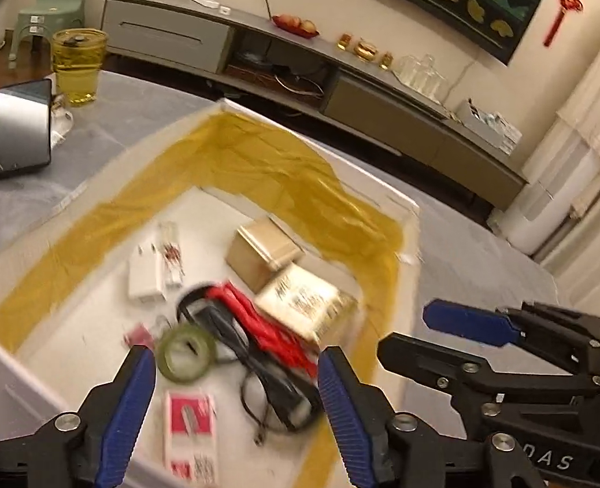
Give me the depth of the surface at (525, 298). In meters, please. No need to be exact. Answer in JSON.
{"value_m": 0.60}
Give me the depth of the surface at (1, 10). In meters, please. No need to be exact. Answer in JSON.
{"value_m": 1.14}
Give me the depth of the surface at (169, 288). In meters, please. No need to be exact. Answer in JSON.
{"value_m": 0.30}
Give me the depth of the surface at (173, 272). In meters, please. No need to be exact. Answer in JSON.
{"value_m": 0.31}
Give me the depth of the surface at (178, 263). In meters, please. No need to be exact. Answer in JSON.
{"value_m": 0.32}
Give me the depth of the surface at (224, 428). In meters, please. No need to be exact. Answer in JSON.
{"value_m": 0.24}
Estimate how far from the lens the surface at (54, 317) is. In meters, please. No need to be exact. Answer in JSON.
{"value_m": 0.22}
